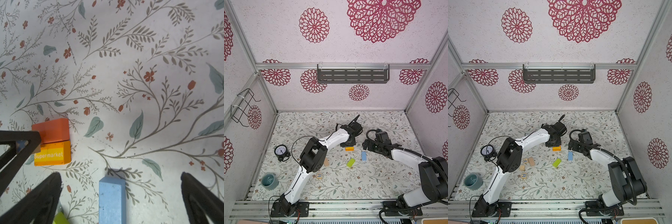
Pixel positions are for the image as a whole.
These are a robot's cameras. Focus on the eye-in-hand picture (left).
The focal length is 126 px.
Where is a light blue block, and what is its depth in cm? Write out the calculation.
Pixel: (112, 200)
Endpoints: (98, 200), (125, 200)
Span in pixels = 125 - 98 = 27 px
True span: about 3.1 cm
Depth = focal length * true span / span in pixels = 126 * 3.1 / 27 = 14.5 cm
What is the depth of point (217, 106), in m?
0.126
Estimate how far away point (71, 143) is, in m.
0.184
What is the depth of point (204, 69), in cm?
13.4
